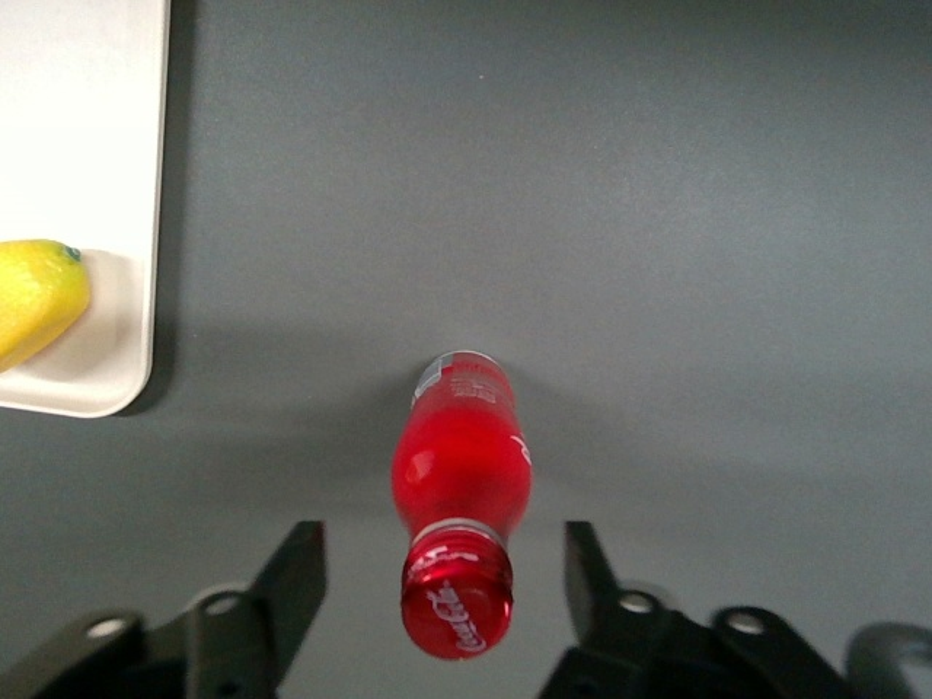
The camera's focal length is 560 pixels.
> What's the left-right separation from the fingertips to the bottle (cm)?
Right 0.6 centimetres.
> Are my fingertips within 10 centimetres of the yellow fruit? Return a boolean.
False
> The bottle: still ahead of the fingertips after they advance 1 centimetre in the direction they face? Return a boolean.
True
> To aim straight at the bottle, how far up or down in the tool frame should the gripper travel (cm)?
Up 1.4 centimetres.
